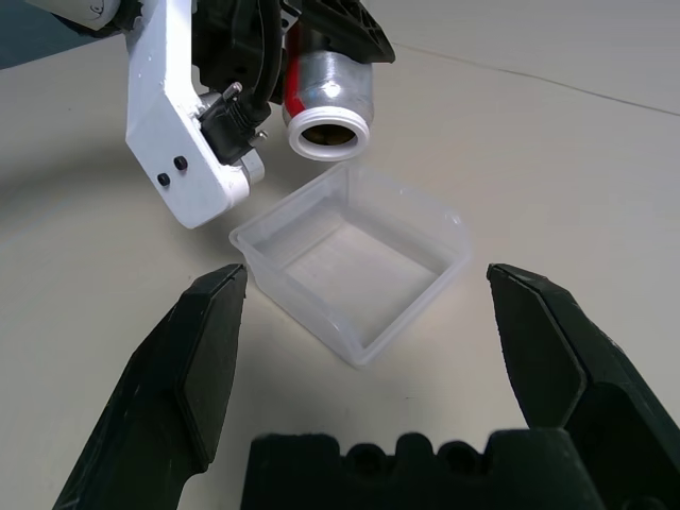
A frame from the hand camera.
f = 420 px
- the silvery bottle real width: 5.1 cm
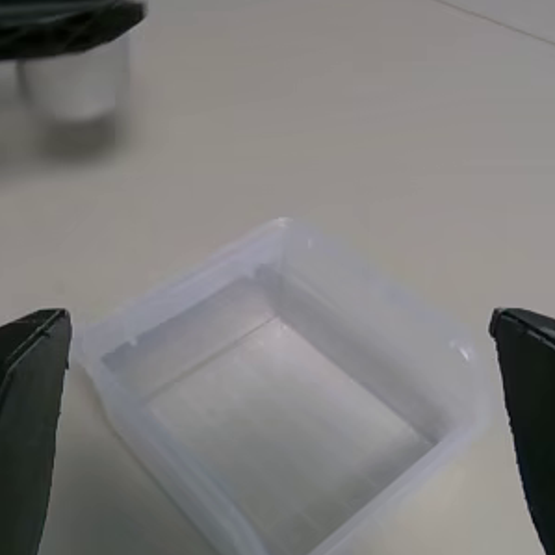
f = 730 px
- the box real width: 12.3 cm
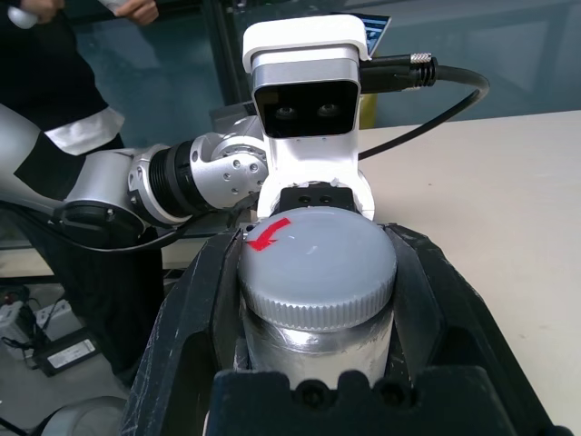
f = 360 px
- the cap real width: 4.9 cm
